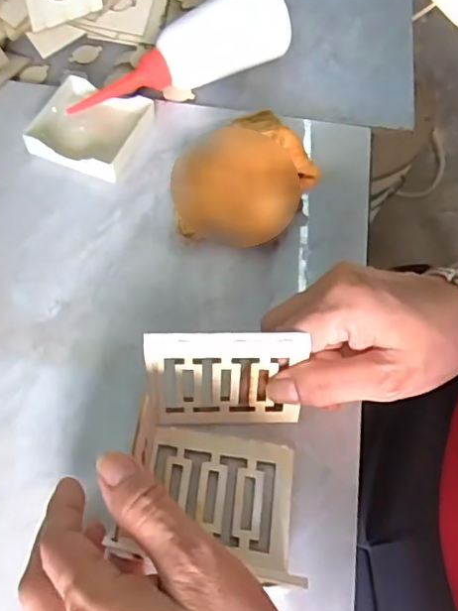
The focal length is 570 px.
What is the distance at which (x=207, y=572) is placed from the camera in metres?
0.212

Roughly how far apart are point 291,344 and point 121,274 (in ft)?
0.429

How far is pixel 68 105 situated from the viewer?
0.428 metres

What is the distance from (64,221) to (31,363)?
104 mm

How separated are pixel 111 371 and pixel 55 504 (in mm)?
92

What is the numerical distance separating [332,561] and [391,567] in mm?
42

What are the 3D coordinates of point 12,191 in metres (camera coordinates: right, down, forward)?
(-0.155, -0.081, 0.394)

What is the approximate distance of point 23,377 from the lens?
0.333 m

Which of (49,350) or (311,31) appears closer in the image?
(49,350)

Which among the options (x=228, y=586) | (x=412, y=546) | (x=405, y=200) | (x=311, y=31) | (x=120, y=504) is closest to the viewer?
(x=228, y=586)

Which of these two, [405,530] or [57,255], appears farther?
[57,255]

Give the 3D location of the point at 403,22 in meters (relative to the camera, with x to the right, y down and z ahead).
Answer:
(0.152, -0.246, 0.487)

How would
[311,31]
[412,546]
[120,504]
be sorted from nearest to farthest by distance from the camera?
1. [120,504]
2. [412,546]
3. [311,31]

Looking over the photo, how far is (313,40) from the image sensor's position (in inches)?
18.74

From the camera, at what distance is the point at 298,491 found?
31.6cm

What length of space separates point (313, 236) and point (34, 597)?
25.4cm

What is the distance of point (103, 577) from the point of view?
220 millimetres

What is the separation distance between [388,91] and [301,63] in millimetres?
74

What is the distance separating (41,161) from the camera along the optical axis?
40.7 centimetres

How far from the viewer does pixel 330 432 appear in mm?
321

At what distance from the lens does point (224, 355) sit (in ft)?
0.948

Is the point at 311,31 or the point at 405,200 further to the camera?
the point at 405,200

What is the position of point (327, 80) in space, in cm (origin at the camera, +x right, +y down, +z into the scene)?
(8.0, -18.3, 45.7)
